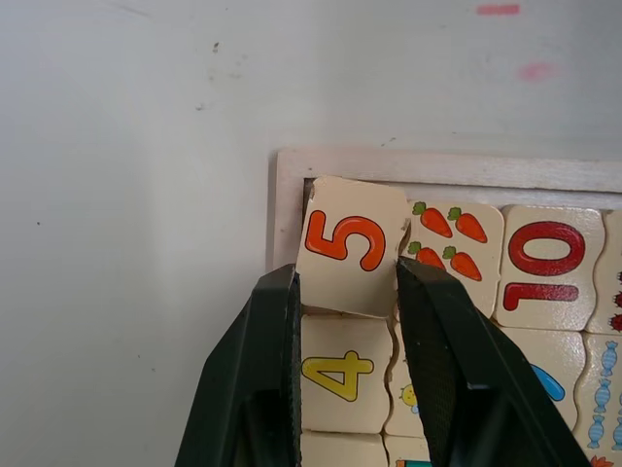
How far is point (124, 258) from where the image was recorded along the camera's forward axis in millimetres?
118

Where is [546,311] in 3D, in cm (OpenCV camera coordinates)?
(6.7, 2.2, 10.8)

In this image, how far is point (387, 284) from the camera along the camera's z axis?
3.89 inches

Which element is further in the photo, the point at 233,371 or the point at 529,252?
the point at 529,252

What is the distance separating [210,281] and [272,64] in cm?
6.7

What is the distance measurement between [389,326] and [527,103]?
0.074m

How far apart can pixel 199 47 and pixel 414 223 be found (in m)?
0.080

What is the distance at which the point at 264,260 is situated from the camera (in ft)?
0.377

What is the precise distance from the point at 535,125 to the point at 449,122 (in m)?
0.024

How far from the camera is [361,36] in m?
0.107

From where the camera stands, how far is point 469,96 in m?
0.107

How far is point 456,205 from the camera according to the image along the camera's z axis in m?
0.107

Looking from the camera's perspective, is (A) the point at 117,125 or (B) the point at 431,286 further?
(A) the point at 117,125

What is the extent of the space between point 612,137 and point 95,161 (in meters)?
0.150

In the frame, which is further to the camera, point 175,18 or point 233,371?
point 175,18

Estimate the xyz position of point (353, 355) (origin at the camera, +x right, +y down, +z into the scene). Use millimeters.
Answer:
(12, 36, 113)

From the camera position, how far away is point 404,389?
0.113 meters

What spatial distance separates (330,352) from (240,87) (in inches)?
3.22

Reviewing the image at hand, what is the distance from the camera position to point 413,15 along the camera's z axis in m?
0.105

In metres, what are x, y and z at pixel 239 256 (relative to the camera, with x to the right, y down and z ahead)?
(-0.022, 0.007, 0.116)

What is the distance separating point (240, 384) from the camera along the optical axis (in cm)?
6.0
